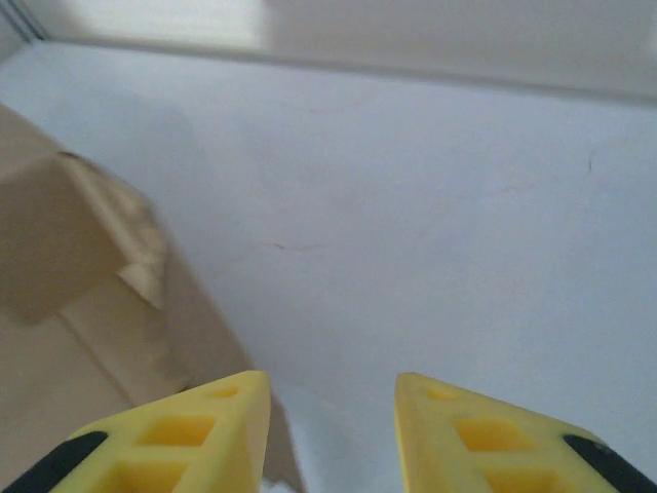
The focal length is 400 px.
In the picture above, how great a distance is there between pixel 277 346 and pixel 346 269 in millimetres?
75

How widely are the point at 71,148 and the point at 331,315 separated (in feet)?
1.316

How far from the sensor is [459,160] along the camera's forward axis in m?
0.343

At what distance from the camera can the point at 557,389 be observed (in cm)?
23.0

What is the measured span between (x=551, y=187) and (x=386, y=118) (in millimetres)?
163

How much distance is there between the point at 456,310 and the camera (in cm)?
26.9

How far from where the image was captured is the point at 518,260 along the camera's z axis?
280mm

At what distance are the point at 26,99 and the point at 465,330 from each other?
0.672m

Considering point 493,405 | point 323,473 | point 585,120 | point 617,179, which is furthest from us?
point 585,120

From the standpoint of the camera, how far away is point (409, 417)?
0.265ft

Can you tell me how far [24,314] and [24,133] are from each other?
0.254 ft

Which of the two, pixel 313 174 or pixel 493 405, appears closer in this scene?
pixel 493 405

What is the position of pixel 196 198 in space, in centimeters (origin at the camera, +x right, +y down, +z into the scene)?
(-12.4, -4.5, 38.3)

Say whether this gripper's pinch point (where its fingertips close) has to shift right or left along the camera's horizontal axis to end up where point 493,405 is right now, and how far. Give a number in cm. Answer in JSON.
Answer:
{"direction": "right", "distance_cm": 2.9}

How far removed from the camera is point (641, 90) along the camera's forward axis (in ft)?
1.167

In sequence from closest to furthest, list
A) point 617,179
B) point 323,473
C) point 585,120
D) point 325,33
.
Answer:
1. point 323,473
2. point 617,179
3. point 585,120
4. point 325,33

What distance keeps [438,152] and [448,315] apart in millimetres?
156

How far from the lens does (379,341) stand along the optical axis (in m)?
0.268

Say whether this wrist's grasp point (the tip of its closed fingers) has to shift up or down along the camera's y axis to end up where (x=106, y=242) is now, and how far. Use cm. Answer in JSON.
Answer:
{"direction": "up", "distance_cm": 3.5}

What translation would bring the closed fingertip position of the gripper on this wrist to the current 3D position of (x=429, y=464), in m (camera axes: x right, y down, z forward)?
(0.016, 0.002, -0.028)

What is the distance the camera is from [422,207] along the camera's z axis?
323mm

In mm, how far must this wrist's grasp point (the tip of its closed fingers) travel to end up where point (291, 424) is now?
173

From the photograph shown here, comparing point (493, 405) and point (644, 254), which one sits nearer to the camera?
point (493, 405)

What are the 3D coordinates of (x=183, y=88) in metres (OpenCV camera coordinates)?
(-0.180, -0.198, 0.503)

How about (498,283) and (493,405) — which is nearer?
(493,405)

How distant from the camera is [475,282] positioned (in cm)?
27.7

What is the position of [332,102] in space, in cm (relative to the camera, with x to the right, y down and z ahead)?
(0.6, -15.2, 42.5)
